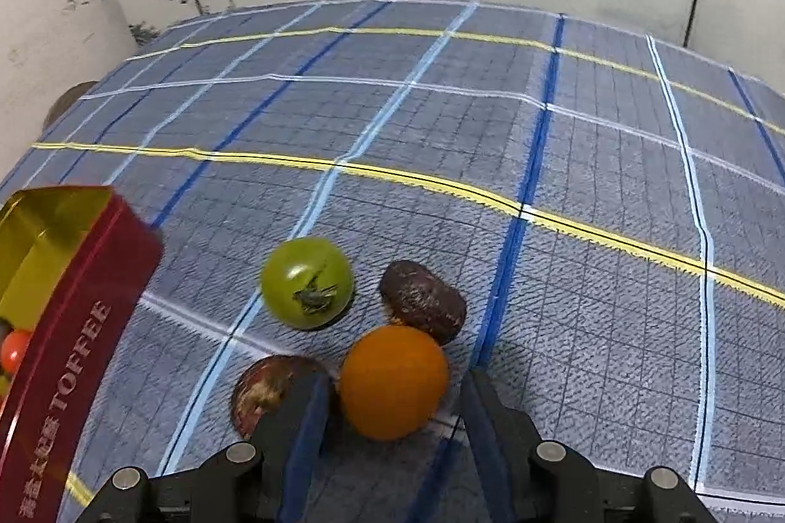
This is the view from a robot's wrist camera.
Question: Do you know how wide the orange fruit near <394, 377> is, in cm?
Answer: Around 3.2 cm across.

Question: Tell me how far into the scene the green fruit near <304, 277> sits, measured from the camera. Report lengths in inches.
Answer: Estimated at 5.6 in.

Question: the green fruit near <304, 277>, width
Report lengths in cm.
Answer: My estimate is 3.6 cm.

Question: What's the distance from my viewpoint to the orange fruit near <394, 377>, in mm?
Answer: The depth is 116 mm.

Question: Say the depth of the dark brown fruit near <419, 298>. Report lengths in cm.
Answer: 13.4 cm, roughly.

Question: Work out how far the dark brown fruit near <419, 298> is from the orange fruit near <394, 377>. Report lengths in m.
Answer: ~0.030 m

